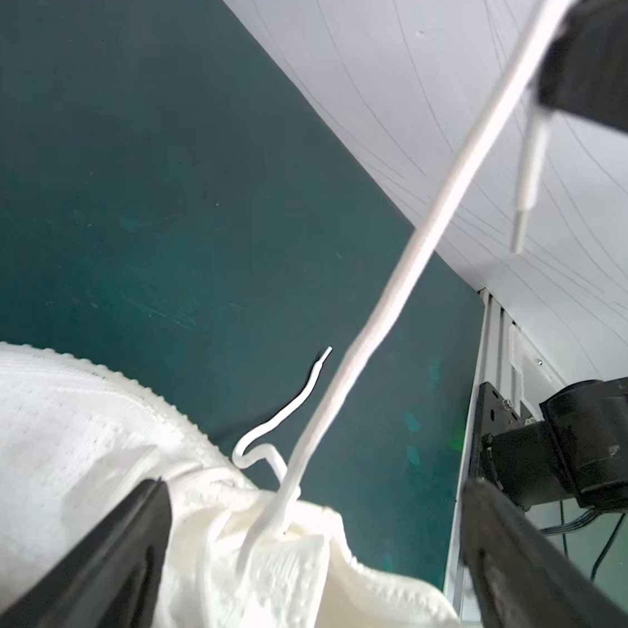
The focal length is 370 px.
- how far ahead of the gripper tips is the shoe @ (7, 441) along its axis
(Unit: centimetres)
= 3.8
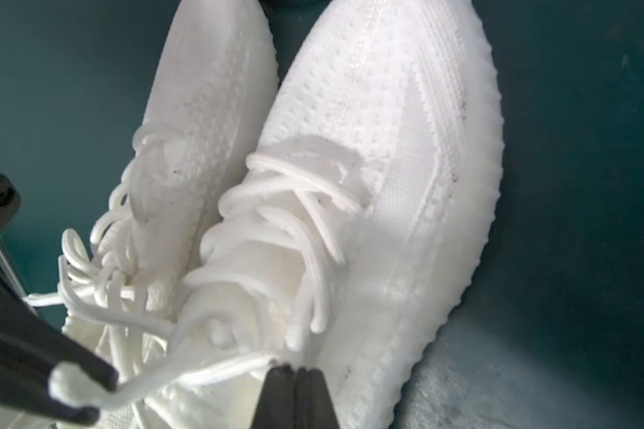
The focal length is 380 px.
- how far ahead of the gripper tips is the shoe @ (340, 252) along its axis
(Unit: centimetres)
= 4.2
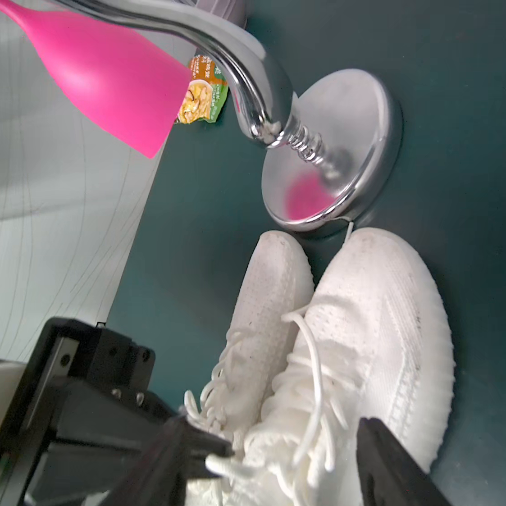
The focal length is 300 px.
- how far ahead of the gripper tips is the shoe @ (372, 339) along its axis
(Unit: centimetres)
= 7.7
